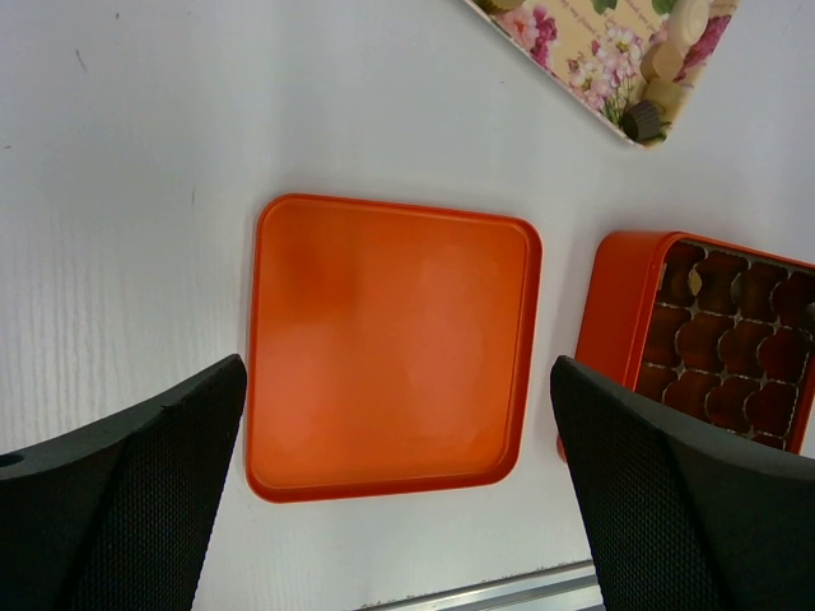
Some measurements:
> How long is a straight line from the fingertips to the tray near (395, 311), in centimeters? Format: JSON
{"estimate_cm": 16.9}
